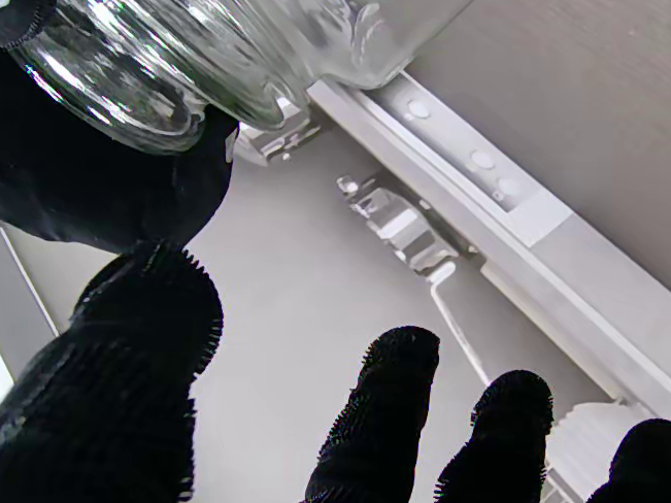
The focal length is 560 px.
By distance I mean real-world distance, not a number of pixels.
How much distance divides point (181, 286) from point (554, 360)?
1.374 feet

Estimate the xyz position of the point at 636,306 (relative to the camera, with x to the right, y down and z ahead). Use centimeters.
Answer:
(25.3, 4.7, 44.0)

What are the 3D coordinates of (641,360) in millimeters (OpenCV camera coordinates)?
(246, 88, 420)

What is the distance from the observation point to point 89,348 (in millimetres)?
72

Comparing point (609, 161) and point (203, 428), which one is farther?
point (203, 428)

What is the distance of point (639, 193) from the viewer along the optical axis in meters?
0.353

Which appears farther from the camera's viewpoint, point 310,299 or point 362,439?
point 310,299

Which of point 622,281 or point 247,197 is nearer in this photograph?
point 622,281

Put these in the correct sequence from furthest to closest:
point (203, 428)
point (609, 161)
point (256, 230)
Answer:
point (256, 230), point (203, 428), point (609, 161)

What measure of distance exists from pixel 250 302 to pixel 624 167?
1.137 feet

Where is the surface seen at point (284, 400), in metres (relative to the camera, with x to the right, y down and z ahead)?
(-0.040, 0.126, 0.493)

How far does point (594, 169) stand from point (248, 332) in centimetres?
32.9

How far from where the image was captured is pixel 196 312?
0.083 m

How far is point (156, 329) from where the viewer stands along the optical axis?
0.078 m

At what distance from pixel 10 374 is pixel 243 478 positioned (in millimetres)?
239

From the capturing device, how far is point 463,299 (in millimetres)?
489

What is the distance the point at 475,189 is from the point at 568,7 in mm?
265

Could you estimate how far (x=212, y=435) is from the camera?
497 mm

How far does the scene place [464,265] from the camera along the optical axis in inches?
19.78

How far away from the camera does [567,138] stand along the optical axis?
0.387 meters

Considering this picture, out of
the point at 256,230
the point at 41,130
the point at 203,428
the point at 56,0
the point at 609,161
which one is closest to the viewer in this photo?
the point at 56,0

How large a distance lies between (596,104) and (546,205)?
195 mm

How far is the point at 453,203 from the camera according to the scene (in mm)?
530
